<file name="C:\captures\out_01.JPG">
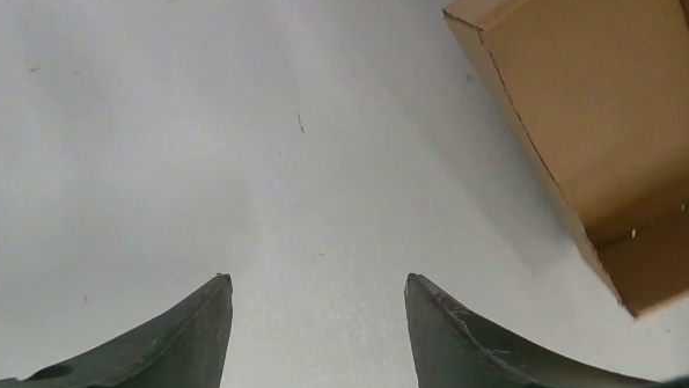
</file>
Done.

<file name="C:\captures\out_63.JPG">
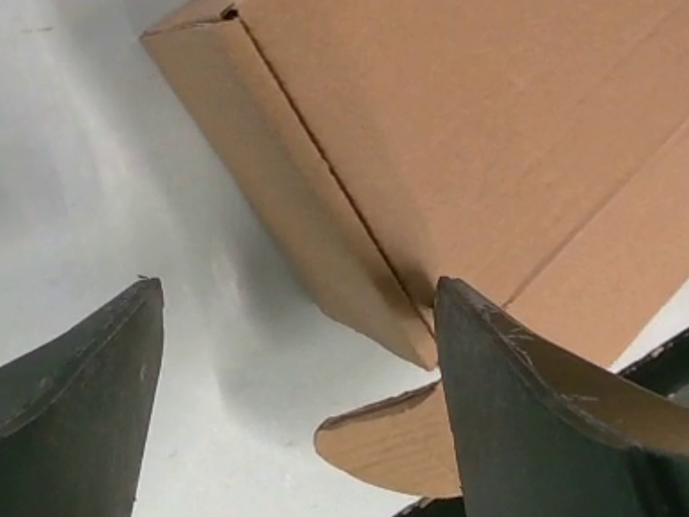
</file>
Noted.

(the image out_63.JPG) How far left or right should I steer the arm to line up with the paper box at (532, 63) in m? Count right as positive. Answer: 0.055
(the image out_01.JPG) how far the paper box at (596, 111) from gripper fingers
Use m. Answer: 0.185
